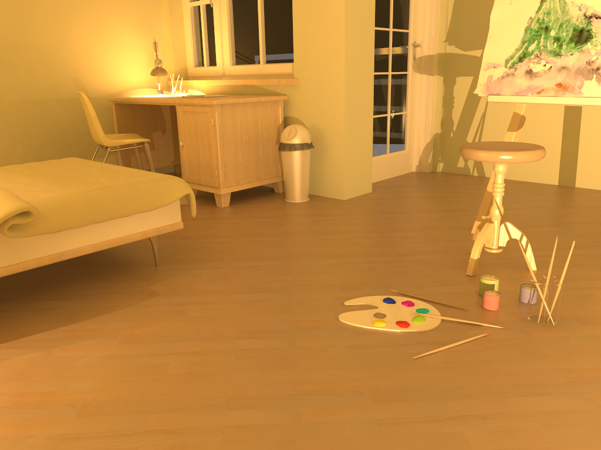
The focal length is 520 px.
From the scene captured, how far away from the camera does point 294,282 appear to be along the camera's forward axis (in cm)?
226

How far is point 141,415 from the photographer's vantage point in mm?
1384

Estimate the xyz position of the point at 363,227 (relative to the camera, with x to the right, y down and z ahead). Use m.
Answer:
(0.37, 0.02, 3.03)

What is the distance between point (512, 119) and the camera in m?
2.68

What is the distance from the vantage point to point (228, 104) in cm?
347

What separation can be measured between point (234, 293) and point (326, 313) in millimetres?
424

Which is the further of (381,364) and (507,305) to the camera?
(507,305)

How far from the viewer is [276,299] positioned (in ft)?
6.84

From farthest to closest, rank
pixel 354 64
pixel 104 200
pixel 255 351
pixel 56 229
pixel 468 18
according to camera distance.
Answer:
1. pixel 468 18
2. pixel 354 64
3. pixel 104 200
4. pixel 56 229
5. pixel 255 351

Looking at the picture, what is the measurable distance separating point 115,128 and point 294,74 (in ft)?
5.30

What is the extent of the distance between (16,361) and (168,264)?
0.92 metres

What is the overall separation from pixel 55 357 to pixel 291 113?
8.60 feet

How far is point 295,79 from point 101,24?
175 centimetres

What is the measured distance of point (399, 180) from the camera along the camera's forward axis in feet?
14.2

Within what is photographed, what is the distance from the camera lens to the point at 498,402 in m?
1.41

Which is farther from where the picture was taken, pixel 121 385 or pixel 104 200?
pixel 104 200

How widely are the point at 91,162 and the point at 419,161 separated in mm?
2874

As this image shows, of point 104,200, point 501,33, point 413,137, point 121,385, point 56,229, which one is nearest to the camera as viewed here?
point 121,385

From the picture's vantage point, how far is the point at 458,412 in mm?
1369

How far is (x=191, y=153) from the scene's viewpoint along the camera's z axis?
3664mm

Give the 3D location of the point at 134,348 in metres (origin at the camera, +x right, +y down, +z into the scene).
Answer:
(-0.55, 0.41, 1.73)

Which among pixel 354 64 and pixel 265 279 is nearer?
pixel 265 279

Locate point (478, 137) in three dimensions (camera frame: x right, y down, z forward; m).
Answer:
(1.50, -0.74, 4.38)
